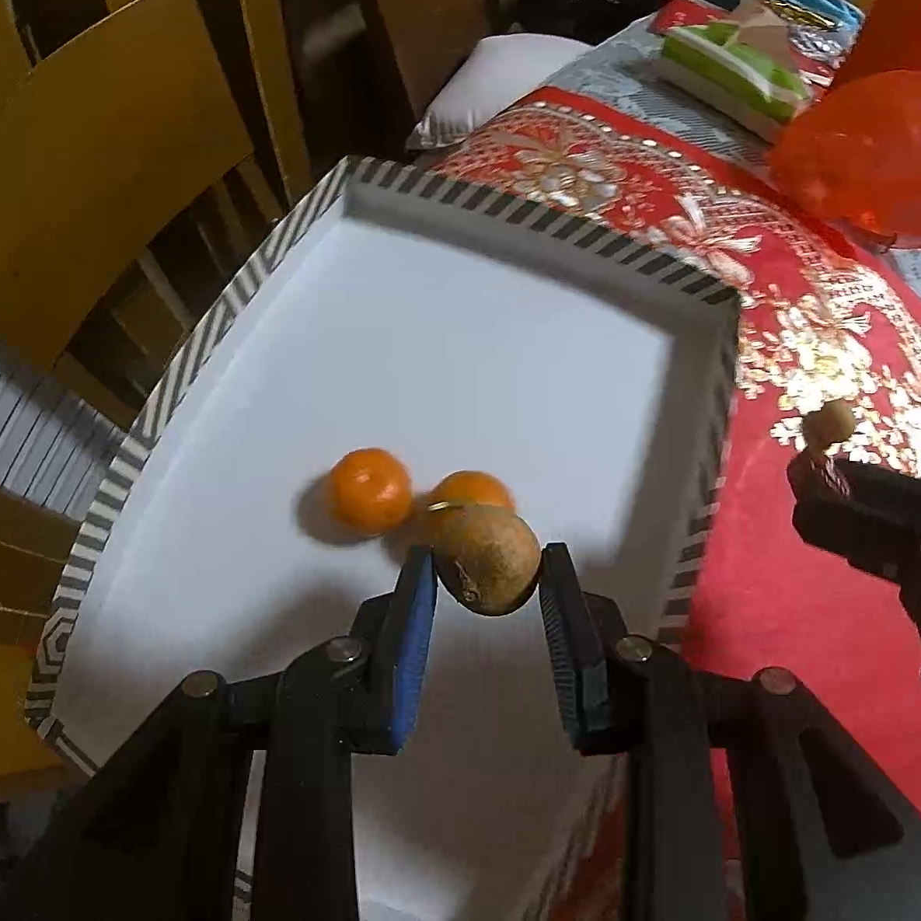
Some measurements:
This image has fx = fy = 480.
Question: Planning a pinch grasp on the round brown fruit at <485, 547>: how wide is it?
Answer: roughly 25 mm

Question: Which is farther out, the white tray at <434, 319> or the round brown fruit at <485, 547>?
Answer: I think the white tray.

